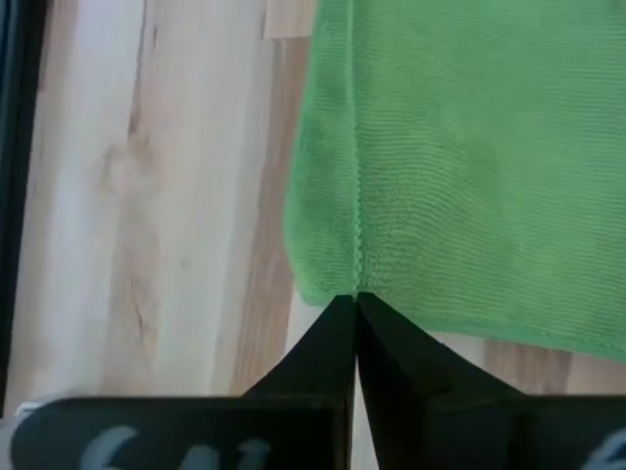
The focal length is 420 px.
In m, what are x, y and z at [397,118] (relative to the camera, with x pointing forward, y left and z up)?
(0.192, -0.038, 0.053)

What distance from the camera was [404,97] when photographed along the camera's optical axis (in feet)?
0.63

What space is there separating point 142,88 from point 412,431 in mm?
271

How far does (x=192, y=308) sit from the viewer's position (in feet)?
0.82

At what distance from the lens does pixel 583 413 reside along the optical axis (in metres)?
0.03

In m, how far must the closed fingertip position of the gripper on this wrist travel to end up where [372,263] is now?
0.08

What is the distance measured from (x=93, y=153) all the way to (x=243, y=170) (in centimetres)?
12.0

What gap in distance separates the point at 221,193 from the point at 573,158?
0.17 meters

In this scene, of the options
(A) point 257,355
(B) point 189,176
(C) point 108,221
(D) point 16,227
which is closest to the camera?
(A) point 257,355

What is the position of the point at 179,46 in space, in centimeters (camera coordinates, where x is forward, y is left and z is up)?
(25.9, 8.2, 11.6)

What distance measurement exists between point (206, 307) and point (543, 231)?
7.02 inches

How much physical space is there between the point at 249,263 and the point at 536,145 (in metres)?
0.15

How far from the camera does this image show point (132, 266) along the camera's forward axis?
0.27 meters

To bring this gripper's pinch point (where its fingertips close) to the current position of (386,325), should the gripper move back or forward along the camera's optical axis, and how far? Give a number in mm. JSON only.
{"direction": "back", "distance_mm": 25}

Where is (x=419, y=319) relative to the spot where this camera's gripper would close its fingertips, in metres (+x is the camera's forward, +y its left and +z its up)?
(0.075, -0.036, -0.017)

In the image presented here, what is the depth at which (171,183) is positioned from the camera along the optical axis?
0.848ft

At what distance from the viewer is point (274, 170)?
0.23 meters

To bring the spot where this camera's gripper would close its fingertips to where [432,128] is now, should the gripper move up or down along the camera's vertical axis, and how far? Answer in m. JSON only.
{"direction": "up", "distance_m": 0.067}

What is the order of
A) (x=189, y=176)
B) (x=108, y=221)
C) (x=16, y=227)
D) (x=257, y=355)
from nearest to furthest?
1. (x=257, y=355)
2. (x=189, y=176)
3. (x=108, y=221)
4. (x=16, y=227)

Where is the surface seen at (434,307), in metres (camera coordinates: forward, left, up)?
(0.183, -0.053, -0.031)

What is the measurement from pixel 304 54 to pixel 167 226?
129 millimetres

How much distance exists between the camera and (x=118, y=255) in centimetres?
27.4

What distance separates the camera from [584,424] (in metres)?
0.04

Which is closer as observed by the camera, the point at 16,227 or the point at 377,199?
the point at 377,199

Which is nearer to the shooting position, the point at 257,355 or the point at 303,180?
the point at 303,180

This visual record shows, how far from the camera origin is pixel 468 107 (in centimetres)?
18.4
